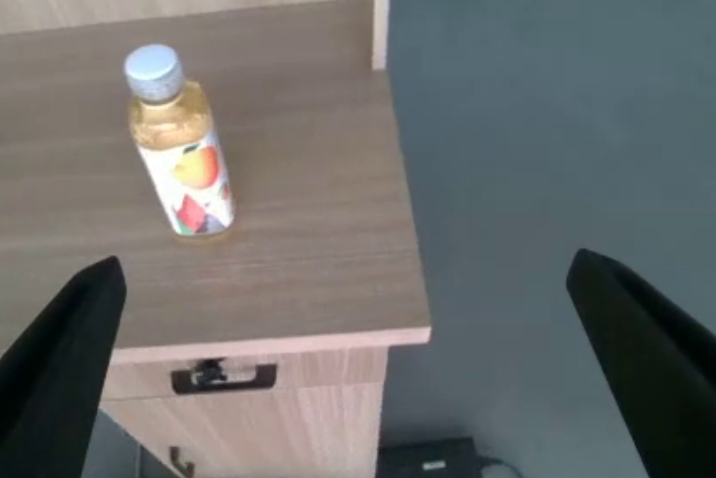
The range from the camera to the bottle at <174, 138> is 17 in.
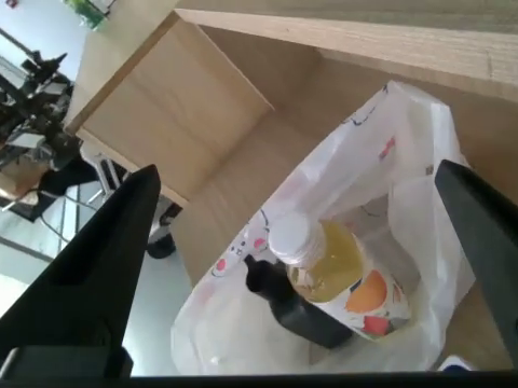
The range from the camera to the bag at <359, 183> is 13 in.
